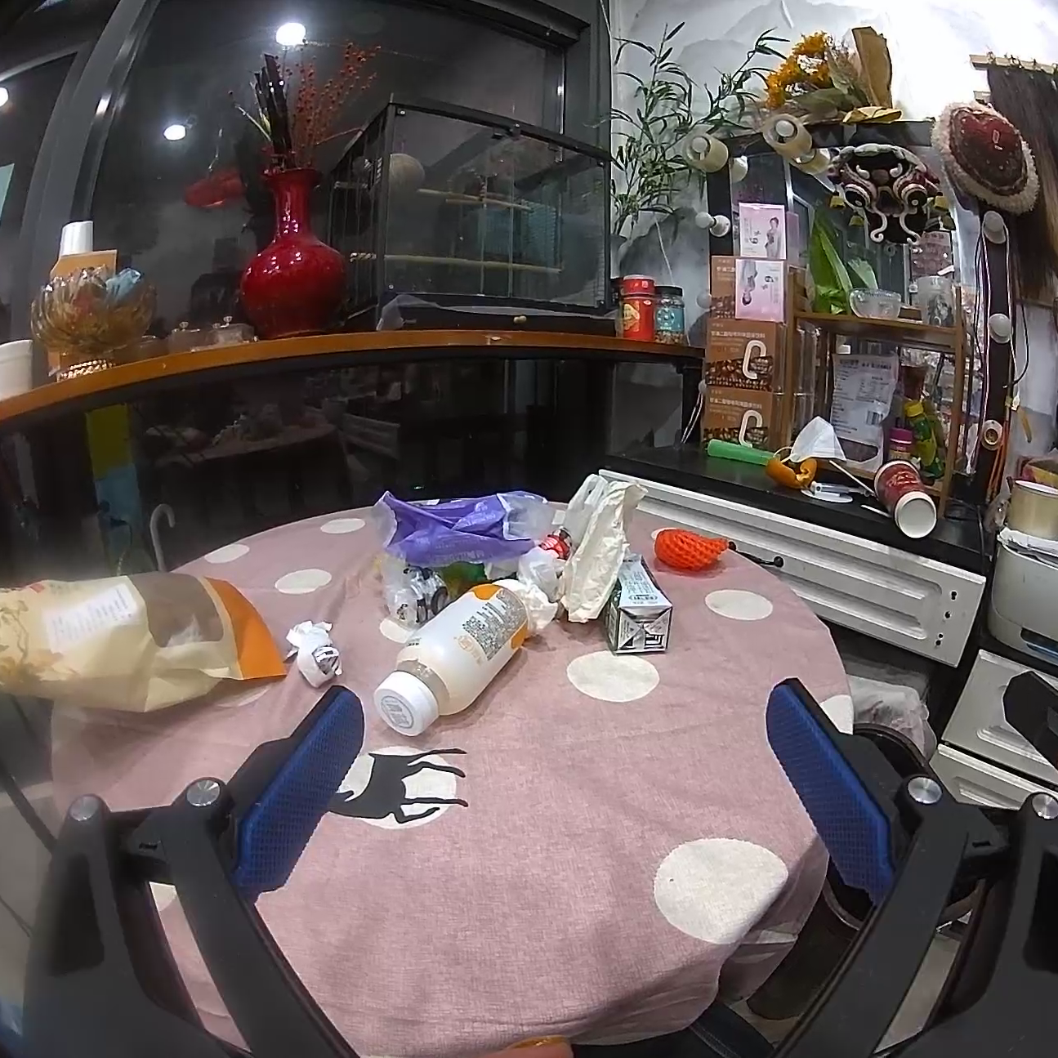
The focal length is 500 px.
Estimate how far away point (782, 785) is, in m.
0.261
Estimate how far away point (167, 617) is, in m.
0.278
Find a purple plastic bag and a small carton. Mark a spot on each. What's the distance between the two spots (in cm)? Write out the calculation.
Purple plastic bag: at (457, 528), depth ≈ 43.6 cm
Small carton: at (636, 609), depth ≈ 39.3 cm
Offset across the image ≈ 16.5 cm
Depth offset = 43.6 - 39.3 = 4.3 cm
Straight-line distance = sqrt(offset across the image^2 + depth offset^2) = sqrt(16.5^2 + 4.3^2) = 17.1 cm
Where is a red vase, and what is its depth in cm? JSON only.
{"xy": [289, 266], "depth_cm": 75.2}
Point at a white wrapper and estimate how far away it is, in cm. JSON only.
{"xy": [592, 552], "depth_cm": 41.6}
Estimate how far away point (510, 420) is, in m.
1.735
